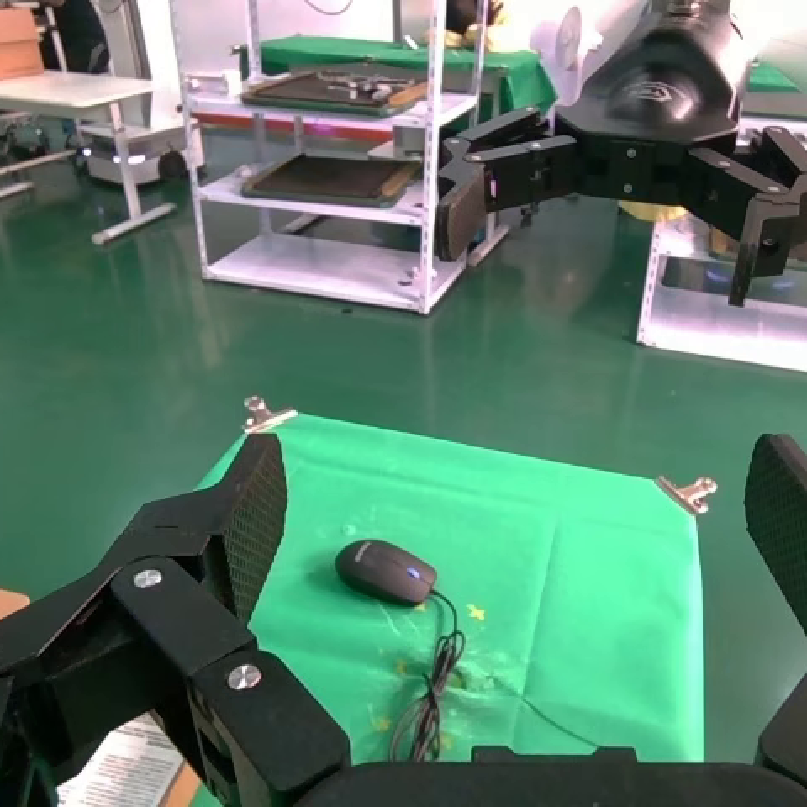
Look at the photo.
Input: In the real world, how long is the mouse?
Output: 9.8 cm
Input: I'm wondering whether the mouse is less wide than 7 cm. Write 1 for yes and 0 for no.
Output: 1
